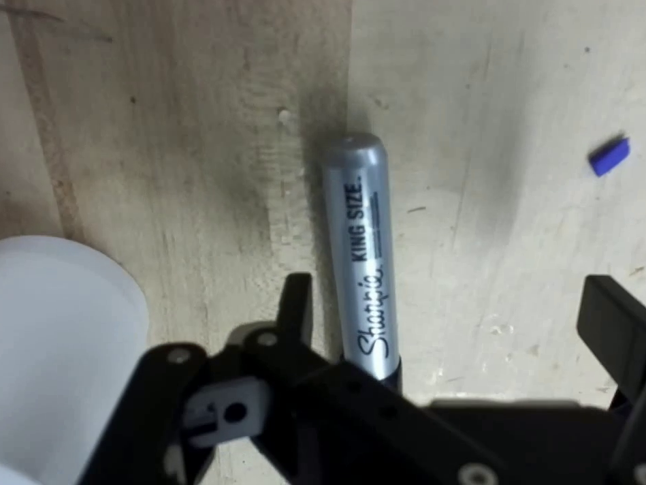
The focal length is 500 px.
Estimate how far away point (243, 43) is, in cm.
14.5
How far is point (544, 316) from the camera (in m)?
0.21
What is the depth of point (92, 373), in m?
0.14
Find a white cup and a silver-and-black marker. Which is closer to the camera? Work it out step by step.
White cup: at (32, 336), depth ~ 12.9 cm
Silver-and-black marker: at (361, 259), depth ~ 16.2 cm
Compare the depths: 12.9 < 16.2
Answer: white cup
